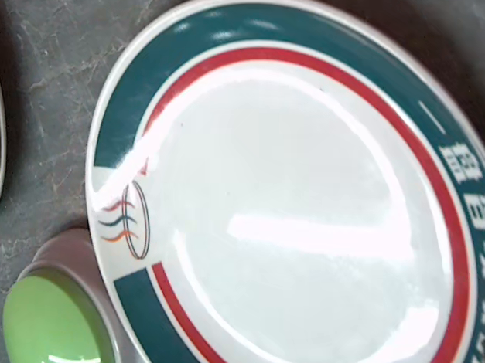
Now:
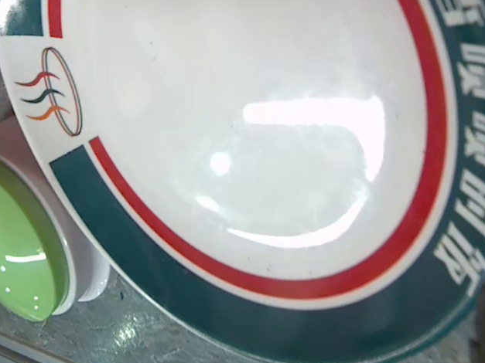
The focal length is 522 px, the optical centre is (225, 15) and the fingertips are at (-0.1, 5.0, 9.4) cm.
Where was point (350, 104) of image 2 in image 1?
[392, 269]
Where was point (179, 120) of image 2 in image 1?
[241, 260]
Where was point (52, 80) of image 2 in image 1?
[128, 209]
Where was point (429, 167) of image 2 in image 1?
[452, 328]
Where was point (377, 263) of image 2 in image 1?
out of view
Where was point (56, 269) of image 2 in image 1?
out of view
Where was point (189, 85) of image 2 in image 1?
[253, 232]
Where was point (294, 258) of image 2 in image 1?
out of view
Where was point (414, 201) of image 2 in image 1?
[438, 354]
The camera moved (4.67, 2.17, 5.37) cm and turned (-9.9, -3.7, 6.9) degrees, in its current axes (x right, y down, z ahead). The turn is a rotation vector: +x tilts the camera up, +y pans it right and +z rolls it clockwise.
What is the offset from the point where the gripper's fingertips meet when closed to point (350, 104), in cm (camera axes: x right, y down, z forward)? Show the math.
Match in image 1: (392, 269)
Lens distortion: small
Corrected for the turn = (392, 269) rotated by (9.9, 3.7, -6.9) degrees = (441, 147)
Shift in x = 441 − 350 = 91 px
Pixels from centre = 441 − 225 = 216 px
Depth = (focal length × move right − pixels from centre × move ahead) / shift = (522 × 4.67 − 216 × 5.37) / 91 = (2437.74 − 1159.92) / 91 = 1277.82 / 91 = 14.0 cm
Right of the camera = (x − centre x) × depth / focal length = (350 − 225) × 14.0 / 522 = 3.4 cm
Down from the camera = (y − centre y) × depth / focal length = (104 − 15) × 14.0 / 522 = 2.4 cm
From the fingertips = (right, down, depth) − fingertips = (3.4, 2.4, 14.0) − (-0.1, 5.0, 9.4) = (3.5, -2.6, 4.6) cm
Would the fingertips close on that exact spot? no
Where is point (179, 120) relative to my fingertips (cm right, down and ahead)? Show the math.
Match in image 1: (241, 260)
Lens distortion: small
Corrected for the turn = (241, 260) rotated by (9.9, 3.7, -6.9) degrees = (295, 153)
Shift in x = 295 − 179 = 116 px
Pixels from centre = 295 − 225 = 70 px
Depth = (focal length × move right − pixels from centre × move ahead) / shift = (522 × 4.67 − 70 × 5.37) / 116 = (2437.74 − 375.9) / 116 = 2061.84 / 116 = 17.8 cm
Right of the camera ≈ -1.6 cm
Down from the camera ≈ 3.4 cm
From the fingertips = (right, down, depth) − fingertips = (-1.6, 3.4, 17.8) − (-0.1, 5.0, 9.4) = (-1.5, -1.6, 8.4) cm
Would the fingertips close on that exact spot? no
